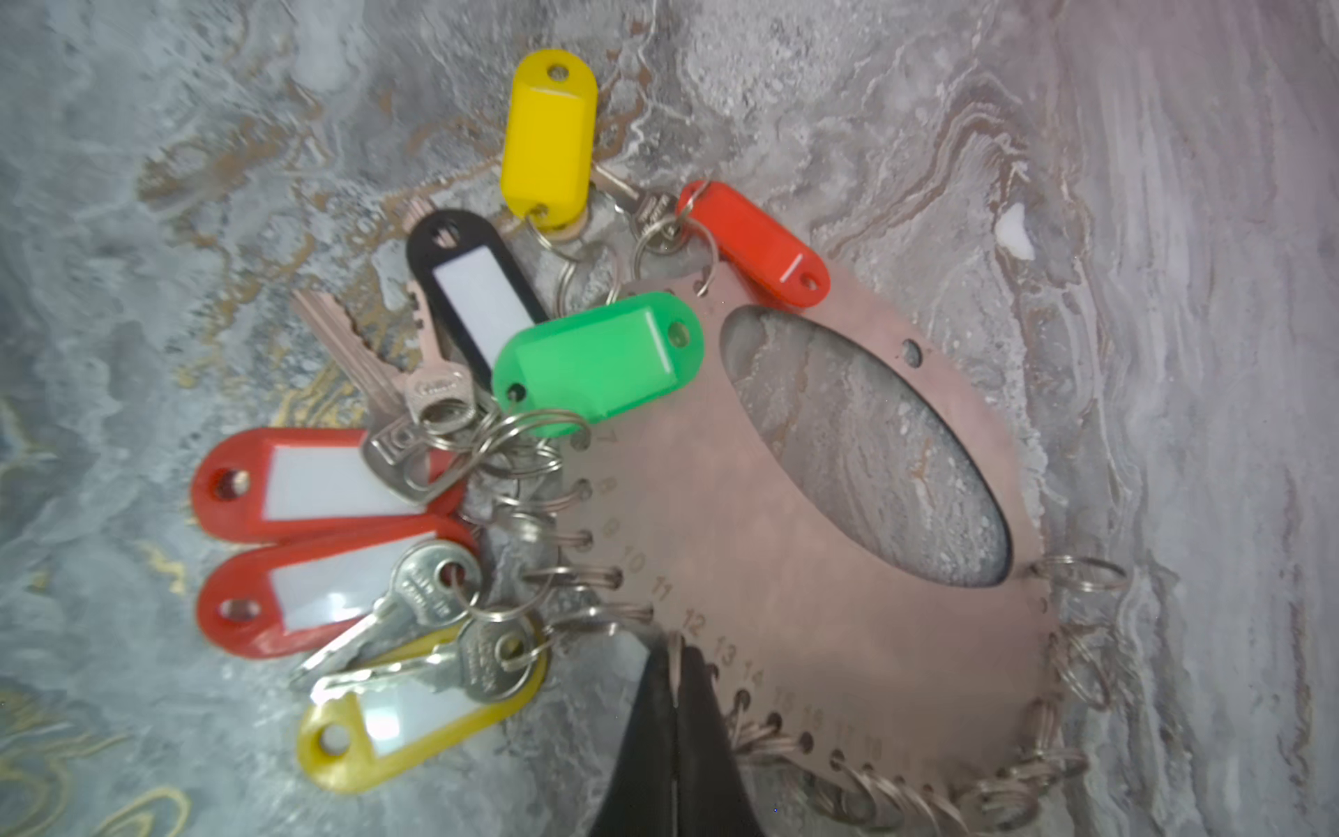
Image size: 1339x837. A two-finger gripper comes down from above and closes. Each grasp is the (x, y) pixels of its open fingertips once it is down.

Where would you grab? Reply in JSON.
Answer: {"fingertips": [[462, 115], [630, 156]]}

